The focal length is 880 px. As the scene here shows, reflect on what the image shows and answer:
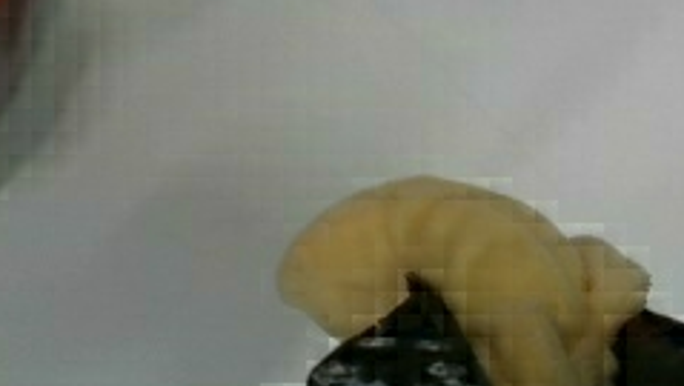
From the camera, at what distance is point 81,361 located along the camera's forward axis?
28.3 cm

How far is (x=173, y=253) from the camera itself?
283 millimetres

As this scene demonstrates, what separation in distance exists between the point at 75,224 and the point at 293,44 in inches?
3.56

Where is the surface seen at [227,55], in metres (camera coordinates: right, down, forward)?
(-0.036, -0.044, 0.281)

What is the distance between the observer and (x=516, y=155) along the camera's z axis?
11.01 inches

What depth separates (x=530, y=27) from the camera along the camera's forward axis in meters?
0.278

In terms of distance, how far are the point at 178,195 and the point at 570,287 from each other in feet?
0.514

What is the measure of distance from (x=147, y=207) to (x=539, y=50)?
135mm

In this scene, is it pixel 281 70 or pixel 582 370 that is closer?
pixel 582 370

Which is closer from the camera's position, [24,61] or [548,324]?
[548,324]

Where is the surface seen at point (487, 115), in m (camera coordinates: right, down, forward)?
(0.047, -0.025, 0.279)

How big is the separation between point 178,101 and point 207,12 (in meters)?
0.030

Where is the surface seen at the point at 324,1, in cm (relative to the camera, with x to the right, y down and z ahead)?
(-0.5, -6.1, 28.0)

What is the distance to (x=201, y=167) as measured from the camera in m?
0.282

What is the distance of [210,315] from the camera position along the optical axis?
0.281m

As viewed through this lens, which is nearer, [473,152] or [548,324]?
[548,324]

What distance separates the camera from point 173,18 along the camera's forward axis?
0.923ft

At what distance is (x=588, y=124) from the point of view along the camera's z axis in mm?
278

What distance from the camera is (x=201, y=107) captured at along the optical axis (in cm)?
28.2

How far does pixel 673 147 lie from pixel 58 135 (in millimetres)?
195

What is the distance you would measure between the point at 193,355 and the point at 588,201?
0.134 metres
